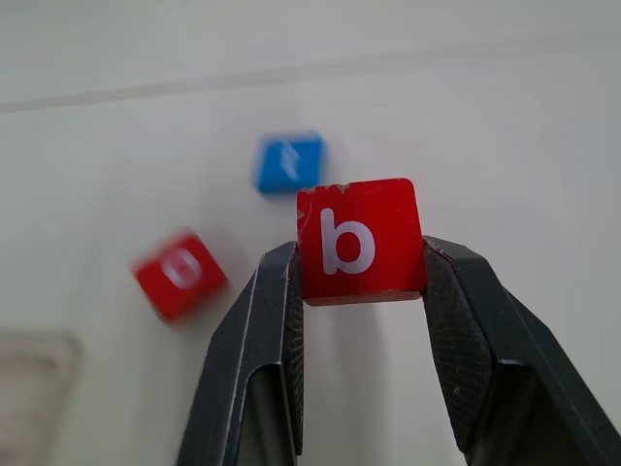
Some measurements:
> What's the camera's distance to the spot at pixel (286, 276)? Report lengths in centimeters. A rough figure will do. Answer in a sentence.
The camera sees the spot at pixel (286, 276) at a depth of 8 centimeters.
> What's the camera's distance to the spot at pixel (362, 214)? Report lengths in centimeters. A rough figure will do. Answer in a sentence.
The camera sees the spot at pixel (362, 214) at a depth of 10 centimeters.
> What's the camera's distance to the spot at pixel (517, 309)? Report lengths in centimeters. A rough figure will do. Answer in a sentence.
The camera sees the spot at pixel (517, 309) at a depth of 7 centimeters.
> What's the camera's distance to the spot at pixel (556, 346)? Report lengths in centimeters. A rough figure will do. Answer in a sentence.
The camera sees the spot at pixel (556, 346) at a depth of 6 centimeters.
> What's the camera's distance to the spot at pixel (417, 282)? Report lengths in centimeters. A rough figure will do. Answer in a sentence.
The camera sees the spot at pixel (417, 282) at a depth of 9 centimeters.
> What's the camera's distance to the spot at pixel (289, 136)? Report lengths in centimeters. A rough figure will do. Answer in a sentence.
The camera sees the spot at pixel (289, 136) at a depth of 19 centimeters.
